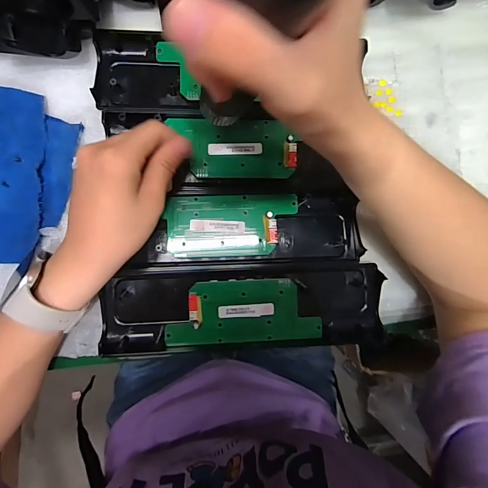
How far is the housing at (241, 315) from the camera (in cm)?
29.3
